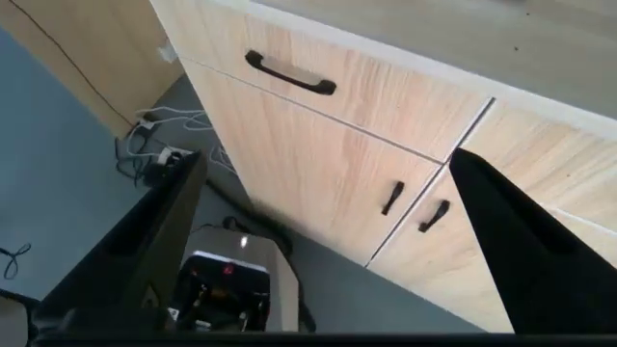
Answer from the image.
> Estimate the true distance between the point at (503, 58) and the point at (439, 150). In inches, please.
5.7 in
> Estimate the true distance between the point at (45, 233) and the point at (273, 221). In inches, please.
36.6 in
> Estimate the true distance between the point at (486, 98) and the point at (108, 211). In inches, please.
56.5 in
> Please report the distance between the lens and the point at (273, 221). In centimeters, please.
125.5 cm
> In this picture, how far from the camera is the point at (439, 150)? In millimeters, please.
418 mm
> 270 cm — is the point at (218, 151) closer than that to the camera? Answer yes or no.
yes
